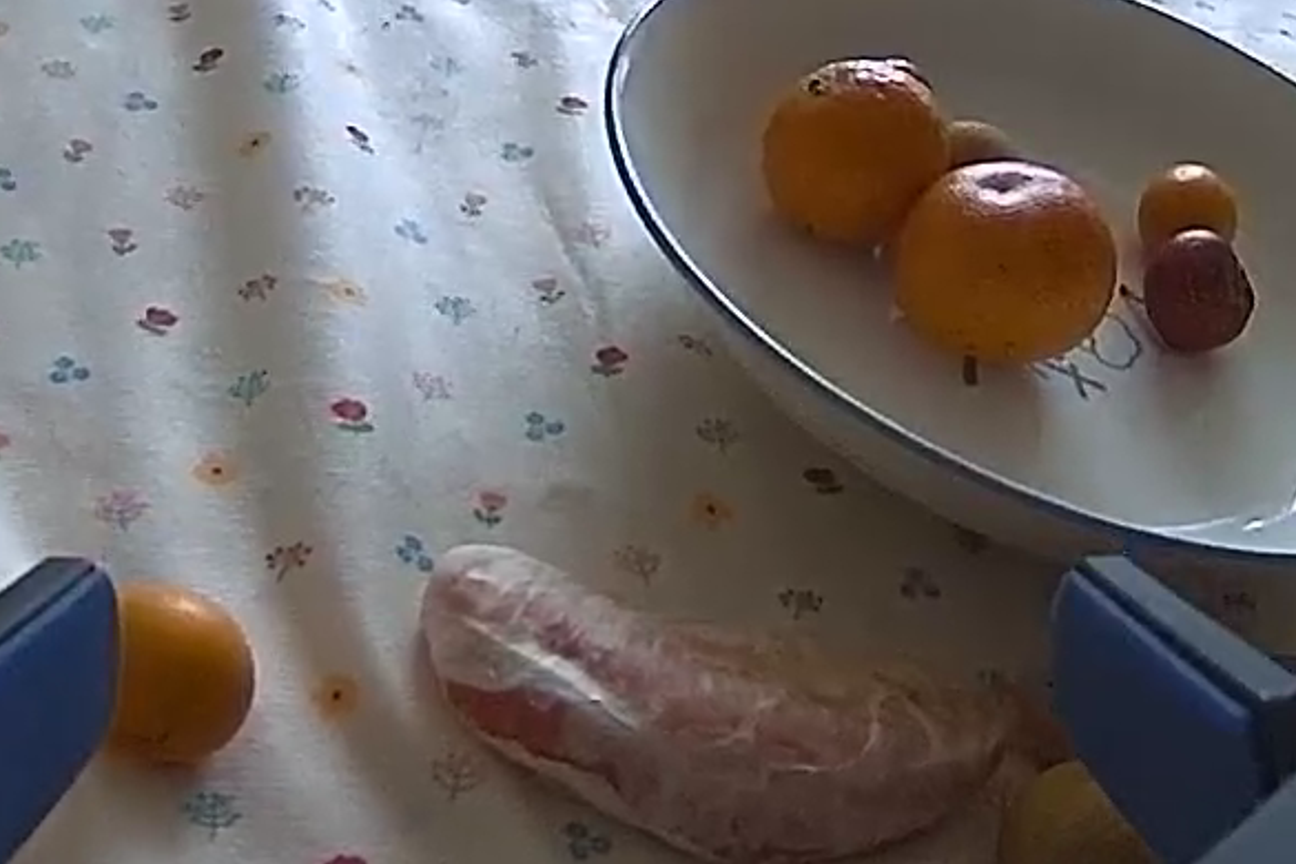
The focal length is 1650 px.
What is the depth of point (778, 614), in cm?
27.3
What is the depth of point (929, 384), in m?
0.324
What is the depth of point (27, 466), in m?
0.264
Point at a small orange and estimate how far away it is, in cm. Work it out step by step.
Location: (998, 255)
Endpoints: (891, 254), (1117, 270)
Apparent span = √((1117 - 891)² + (270 - 254)²) = 227 px
Actual span ≈ 4.6 cm
Distance = focal length · actual span / apparent span = 1650 · 4.6 / 227 = 33.4 cm
